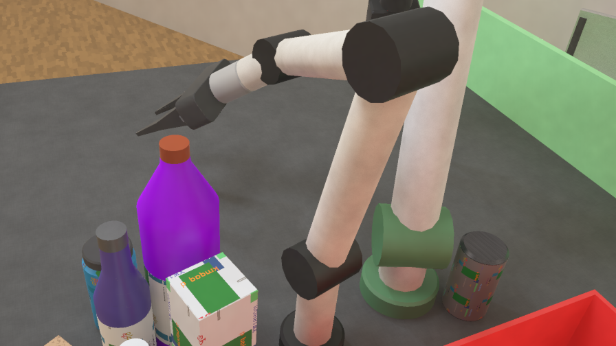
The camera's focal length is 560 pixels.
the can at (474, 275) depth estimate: 752 millimeters
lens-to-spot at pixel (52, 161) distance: 1037 millimeters
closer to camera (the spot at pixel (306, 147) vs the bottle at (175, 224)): The bottle at (175, 224)
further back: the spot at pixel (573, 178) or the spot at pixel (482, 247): The spot at pixel (573, 178)
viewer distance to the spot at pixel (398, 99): 459 millimeters
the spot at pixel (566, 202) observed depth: 1062 millimeters
